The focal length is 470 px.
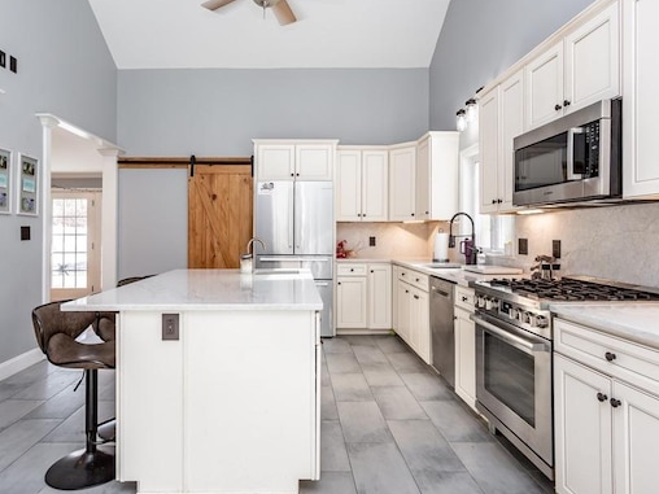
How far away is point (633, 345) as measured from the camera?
1514 millimetres

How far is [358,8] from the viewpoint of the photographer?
541 cm

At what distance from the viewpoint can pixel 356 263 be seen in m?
5.52

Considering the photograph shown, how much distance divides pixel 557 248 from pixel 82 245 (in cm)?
865

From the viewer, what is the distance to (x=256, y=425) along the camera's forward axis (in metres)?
2.13

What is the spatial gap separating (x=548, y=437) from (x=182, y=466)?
5.27 feet

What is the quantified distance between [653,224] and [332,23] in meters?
4.51

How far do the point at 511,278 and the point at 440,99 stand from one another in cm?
311

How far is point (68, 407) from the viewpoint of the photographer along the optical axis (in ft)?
10.7

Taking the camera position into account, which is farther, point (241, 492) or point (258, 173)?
point (258, 173)

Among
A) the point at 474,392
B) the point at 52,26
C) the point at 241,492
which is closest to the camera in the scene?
the point at 241,492

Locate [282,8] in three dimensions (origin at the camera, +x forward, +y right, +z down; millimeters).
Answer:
(4124, -417, -2107)

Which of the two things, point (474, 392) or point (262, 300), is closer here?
point (262, 300)

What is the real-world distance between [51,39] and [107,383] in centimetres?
331

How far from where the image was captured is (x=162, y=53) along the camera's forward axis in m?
5.92

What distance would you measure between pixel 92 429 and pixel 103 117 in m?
4.39

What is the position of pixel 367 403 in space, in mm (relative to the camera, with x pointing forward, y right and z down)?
(3332, 269, 1098)

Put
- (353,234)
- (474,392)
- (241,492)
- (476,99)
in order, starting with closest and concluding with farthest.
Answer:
(241,492)
(474,392)
(476,99)
(353,234)

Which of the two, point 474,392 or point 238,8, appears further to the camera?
point 238,8

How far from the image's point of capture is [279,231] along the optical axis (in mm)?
5446

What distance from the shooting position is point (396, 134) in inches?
244

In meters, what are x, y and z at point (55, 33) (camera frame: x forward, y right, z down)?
(4.61, -2.69, -2.10)

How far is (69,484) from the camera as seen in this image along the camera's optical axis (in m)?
2.23
